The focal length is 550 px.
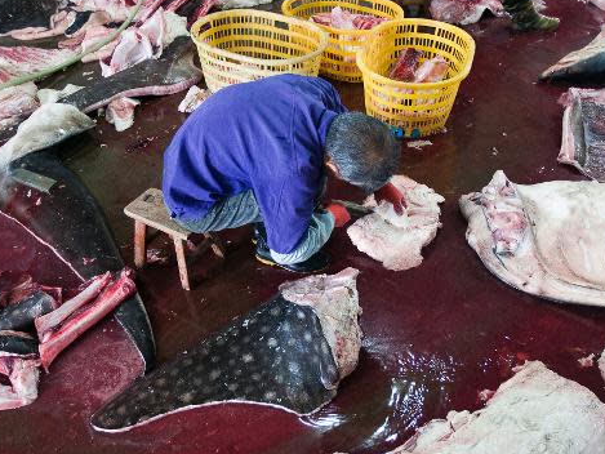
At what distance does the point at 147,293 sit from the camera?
123 inches

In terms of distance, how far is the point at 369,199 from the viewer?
347 centimetres

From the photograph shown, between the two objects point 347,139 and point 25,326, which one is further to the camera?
point 25,326

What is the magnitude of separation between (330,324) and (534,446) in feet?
3.23

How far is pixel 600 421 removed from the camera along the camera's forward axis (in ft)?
6.95

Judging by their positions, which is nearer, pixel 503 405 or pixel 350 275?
pixel 503 405

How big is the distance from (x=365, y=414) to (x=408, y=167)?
6.43 ft

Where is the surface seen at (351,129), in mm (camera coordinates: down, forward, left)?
(-428, 2400, -219)

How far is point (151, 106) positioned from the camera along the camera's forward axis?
4588mm

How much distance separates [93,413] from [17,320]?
65cm

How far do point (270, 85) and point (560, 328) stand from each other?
196 centimetres

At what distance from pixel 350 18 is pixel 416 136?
1.31 m

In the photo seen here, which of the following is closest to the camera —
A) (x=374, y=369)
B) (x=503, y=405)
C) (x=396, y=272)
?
(x=503, y=405)

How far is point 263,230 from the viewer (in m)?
3.28

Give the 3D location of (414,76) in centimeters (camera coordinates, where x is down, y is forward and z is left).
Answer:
(-115, 413, -86)

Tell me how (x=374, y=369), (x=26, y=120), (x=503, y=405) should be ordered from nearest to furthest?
(x=503, y=405) < (x=374, y=369) < (x=26, y=120)

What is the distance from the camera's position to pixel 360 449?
240cm

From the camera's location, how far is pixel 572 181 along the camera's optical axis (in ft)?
11.3

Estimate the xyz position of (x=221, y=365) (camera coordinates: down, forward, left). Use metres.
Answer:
(0.63, 2.56, 0.37)

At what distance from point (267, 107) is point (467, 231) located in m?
1.51

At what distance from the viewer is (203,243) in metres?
3.23

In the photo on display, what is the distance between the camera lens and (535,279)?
289 cm
